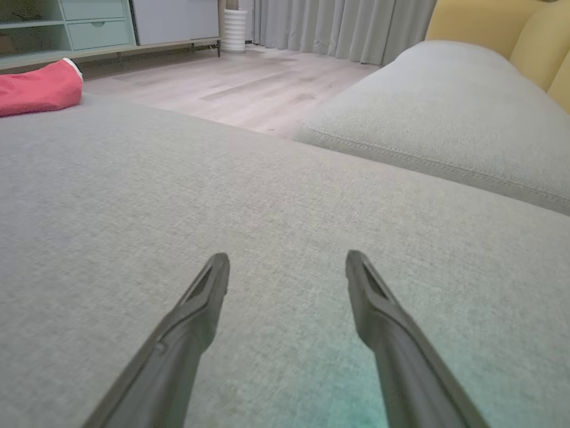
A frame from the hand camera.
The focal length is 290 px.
the point at x=47, y=18–the point at x=493, y=14 distance (millimetres)	2807
the point at x=456, y=172 camera distance (millimetres)	429
front-most of the point at x=493, y=14, the point at x=393, y=203	point at x=393, y=203
lens-to-point at x=43, y=301 distance (millimetres)	128
